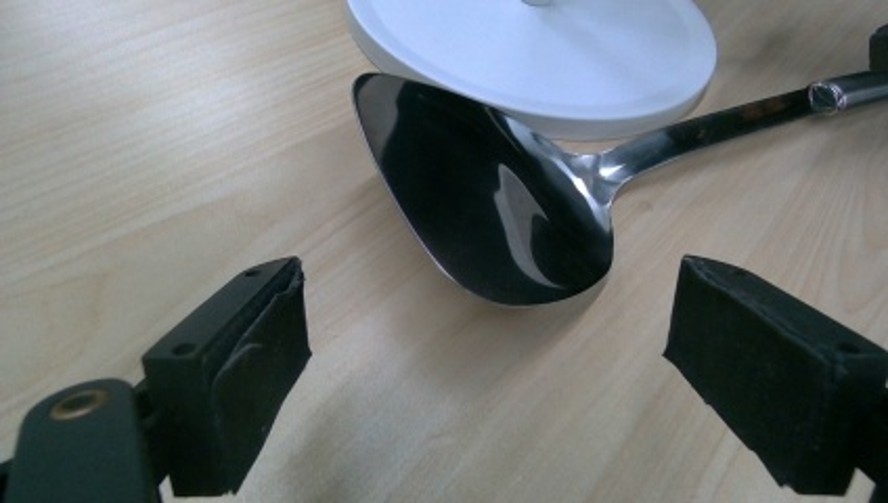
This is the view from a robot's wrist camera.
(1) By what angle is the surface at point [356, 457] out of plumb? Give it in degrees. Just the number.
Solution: 90
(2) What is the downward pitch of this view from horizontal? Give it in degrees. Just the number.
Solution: 55
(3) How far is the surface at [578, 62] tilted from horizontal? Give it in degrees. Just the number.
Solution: 1
